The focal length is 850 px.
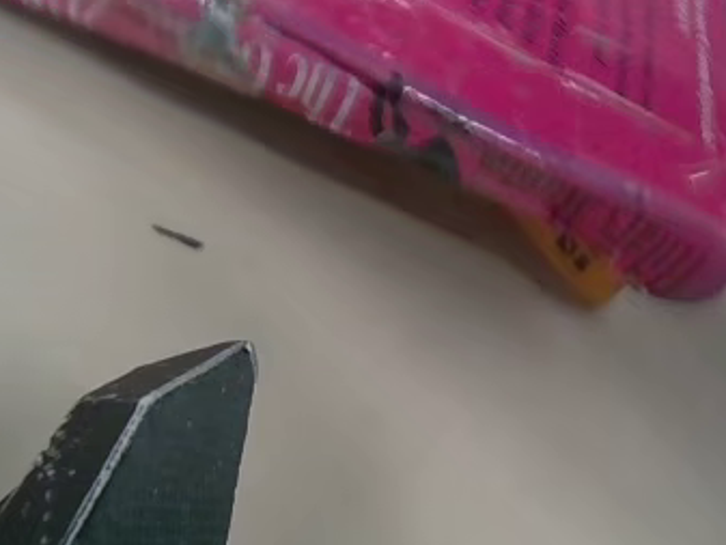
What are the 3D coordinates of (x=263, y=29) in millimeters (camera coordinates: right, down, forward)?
(-19, -48, 176)

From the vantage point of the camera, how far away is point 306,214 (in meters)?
0.20

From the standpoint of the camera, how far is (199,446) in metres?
0.09

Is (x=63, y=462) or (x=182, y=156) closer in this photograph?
(x=63, y=462)

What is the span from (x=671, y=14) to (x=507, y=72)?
7.9 centimetres

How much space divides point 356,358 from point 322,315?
0.45 inches

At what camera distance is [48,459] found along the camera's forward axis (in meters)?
0.07

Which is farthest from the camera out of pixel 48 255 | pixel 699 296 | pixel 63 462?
pixel 699 296

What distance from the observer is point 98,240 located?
160 millimetres

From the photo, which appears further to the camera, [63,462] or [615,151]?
[615,151]

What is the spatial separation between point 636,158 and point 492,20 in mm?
48

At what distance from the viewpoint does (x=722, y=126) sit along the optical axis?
0.22m

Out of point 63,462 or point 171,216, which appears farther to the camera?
point 171,216

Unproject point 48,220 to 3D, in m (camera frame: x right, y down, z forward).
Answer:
(-0.054, -0.009, 0.157)

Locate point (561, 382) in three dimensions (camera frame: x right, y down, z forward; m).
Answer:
(0.050, 0.028, 0.210)

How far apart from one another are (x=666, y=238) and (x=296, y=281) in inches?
3.54

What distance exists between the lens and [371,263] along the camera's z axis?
197 millimetres

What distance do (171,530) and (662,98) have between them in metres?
0.18

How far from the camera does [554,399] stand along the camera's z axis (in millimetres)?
204

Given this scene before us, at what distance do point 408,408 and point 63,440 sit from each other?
10.8 centimetres

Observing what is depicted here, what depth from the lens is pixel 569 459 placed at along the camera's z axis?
19.2cm

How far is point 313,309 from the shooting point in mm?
178

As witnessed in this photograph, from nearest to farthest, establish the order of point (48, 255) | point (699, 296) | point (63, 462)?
point (63, 462)
point (48, 255)
point (699, 296)
